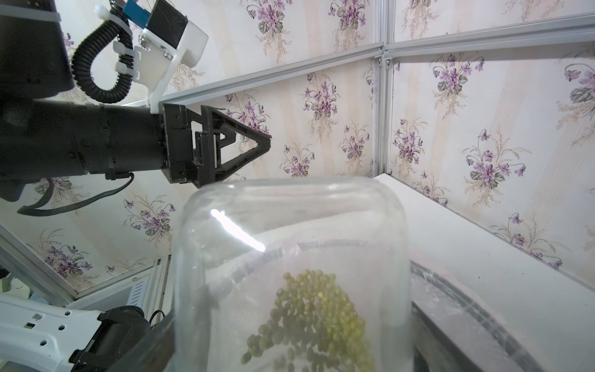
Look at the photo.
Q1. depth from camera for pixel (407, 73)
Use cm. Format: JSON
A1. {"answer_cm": 59.8}

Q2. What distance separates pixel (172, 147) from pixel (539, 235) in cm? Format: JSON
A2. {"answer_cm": 68.6}

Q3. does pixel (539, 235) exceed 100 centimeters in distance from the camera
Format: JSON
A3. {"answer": false}

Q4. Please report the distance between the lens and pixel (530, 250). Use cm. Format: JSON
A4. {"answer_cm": 46.1}

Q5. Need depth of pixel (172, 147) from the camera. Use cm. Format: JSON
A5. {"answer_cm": 19.0}

